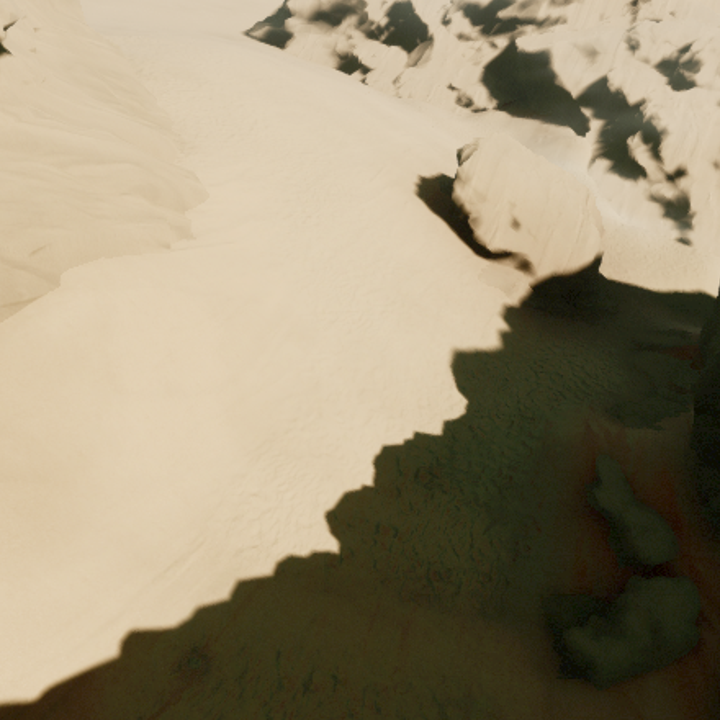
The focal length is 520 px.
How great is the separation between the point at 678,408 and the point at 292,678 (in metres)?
18.0

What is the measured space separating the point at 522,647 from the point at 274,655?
234 inches

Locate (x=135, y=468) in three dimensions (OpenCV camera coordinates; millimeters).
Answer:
(-5372, 2625, 12295)

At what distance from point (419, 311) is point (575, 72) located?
42448 mm

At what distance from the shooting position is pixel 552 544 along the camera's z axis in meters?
15.0

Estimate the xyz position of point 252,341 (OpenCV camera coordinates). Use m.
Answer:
(-3.56, -0.57, 17.42)

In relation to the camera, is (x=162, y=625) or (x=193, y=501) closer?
(x=162, y=625)

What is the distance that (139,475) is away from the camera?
12302 millimetres

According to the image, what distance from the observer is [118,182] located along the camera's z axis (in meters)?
16.4

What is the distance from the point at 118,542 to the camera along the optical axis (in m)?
10.8

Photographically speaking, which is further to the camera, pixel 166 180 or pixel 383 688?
pixel 166 180

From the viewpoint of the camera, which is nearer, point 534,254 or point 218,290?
point 218,290

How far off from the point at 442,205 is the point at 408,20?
45847mm

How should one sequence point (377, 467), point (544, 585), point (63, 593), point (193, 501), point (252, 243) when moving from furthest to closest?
point (252, 243) > point (377, 467) > point (544, 585) > point (193, 501) > point (63, 593)

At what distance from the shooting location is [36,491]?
10017 mm

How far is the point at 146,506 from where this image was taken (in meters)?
11.9

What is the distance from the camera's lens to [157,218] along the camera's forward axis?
55.1ft

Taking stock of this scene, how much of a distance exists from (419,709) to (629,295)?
29037 mm

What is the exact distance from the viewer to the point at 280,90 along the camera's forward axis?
3471cm

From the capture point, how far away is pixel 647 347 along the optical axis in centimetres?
2633

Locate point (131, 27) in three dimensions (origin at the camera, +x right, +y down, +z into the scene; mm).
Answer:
(-30830, -44624, 73395)

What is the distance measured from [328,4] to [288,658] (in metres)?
82.0

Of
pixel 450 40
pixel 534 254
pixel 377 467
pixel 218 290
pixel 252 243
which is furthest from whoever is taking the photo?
pixel 450 40
